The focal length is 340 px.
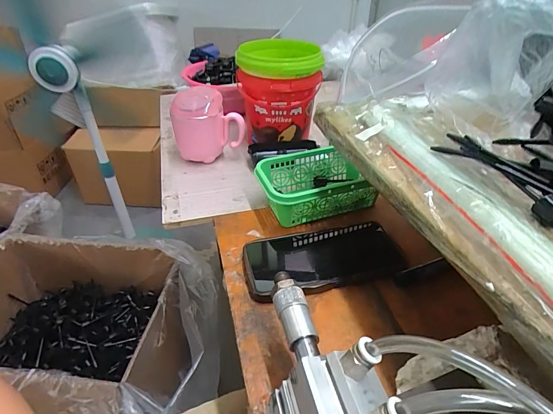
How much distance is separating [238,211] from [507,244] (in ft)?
1.062

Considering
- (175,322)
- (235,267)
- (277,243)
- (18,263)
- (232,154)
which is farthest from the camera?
(18,263)

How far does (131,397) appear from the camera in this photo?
1.726 ft

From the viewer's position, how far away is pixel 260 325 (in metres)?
0.313

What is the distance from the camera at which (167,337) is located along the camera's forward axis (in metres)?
0.642

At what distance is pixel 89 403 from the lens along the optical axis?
1.739ft

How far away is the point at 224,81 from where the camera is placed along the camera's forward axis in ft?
2.158

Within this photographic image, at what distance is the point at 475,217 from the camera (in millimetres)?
198

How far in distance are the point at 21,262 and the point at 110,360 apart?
35.7cm

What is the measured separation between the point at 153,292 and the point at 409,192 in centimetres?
77.1

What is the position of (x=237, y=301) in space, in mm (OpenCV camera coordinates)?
(-39, 93, 335)

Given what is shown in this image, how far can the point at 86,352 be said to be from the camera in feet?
2.354

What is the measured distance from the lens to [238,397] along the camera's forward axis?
1.422 ft

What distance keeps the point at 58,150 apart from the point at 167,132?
1.237 metres

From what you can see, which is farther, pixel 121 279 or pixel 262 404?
pixel 121 279

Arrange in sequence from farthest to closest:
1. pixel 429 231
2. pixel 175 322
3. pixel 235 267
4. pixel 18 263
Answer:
1. pixel 18 263
2. pixel 175 322
3. pixel 235 267
4. pixel 429 231

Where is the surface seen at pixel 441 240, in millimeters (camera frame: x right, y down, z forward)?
(99, 20, 205)

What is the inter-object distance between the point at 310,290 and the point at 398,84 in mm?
273

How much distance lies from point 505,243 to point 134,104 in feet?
3.474

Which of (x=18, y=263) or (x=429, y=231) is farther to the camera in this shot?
(x=18, y=263)

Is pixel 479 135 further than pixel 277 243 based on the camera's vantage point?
No

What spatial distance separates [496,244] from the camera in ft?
0.596

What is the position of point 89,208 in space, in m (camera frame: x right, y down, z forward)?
(-0.895, 0.009, 1.632)
